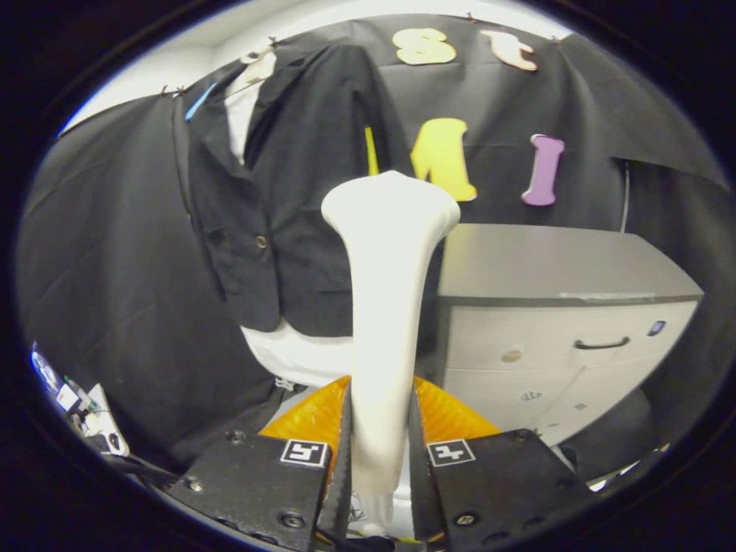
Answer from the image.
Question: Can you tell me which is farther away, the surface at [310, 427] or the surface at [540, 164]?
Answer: surface at [540, 164]

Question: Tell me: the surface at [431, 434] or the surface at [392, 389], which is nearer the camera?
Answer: surface at [431, 434]

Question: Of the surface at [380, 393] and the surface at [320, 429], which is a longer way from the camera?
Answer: surface at [380, 393]

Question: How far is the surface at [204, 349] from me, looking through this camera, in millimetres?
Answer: 605

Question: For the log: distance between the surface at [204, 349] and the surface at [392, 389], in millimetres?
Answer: 747

